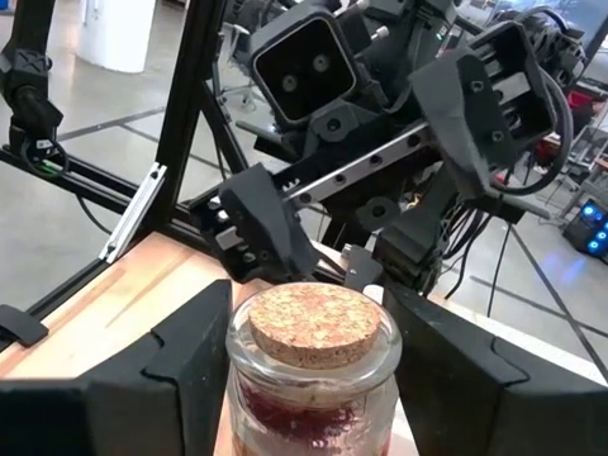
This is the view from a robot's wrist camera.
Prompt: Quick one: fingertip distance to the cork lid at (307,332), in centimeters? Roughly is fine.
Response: roughly 3 cm

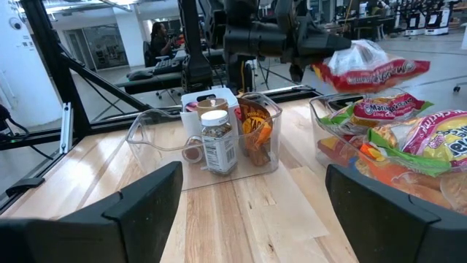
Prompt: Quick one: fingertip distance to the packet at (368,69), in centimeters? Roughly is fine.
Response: roughly 28 cm

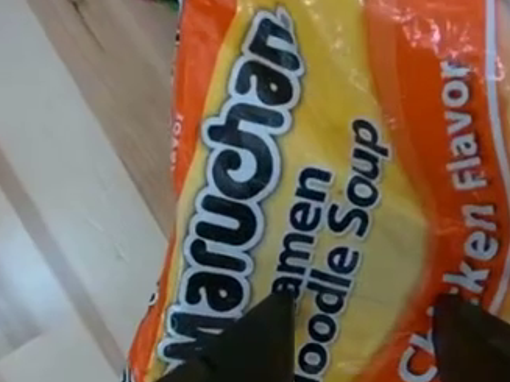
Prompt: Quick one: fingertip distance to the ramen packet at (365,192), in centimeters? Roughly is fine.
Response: roughly 3 cm

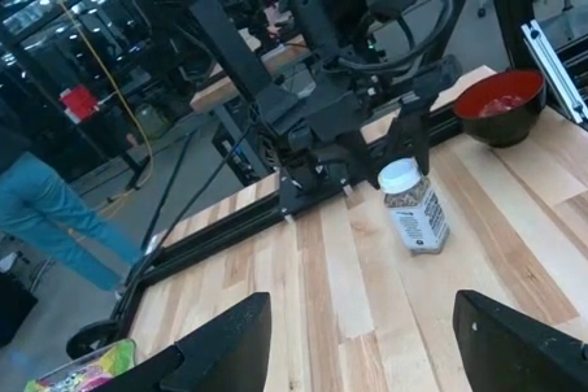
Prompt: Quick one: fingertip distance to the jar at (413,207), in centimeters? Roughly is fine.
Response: roughly 35 cm

